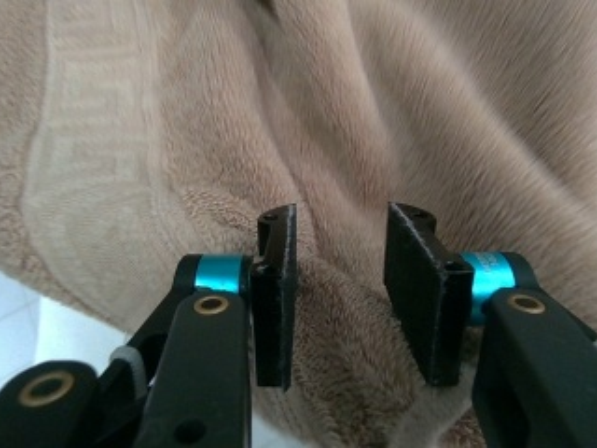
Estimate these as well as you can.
Q1. Need to know if pixel (174,301) is further from the camera than pixel (321,172).
Options: Yes | No
A1. No

Q2. depth from camera for pixel (530,239)
Options: 103 mm | 56 mm
A2. 103 mm

Q3. Distance from camera to pixel (138,267) minus distance to pixel (327,409): what is it?
Options: 21 mm | 10 mm | 2 mm | 5 mm
A3. 21 mm

